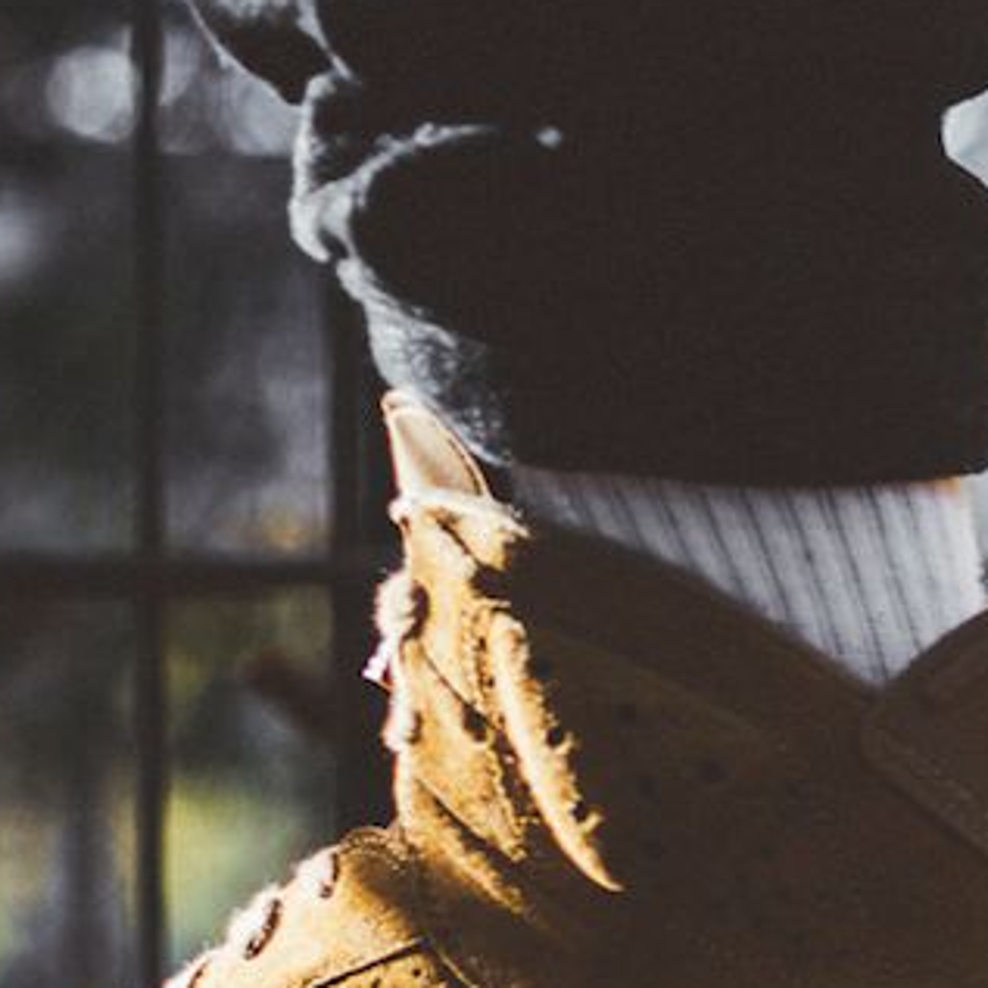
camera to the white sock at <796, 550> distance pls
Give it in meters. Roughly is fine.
About 0.85m.
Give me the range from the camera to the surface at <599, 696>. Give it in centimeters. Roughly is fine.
About 83cm.
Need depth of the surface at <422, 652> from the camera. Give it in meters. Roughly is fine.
About 0.86m.
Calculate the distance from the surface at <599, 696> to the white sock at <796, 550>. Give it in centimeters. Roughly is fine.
About 5cm.
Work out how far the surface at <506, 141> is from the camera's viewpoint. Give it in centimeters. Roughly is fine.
About 84cm.
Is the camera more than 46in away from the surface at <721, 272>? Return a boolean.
False
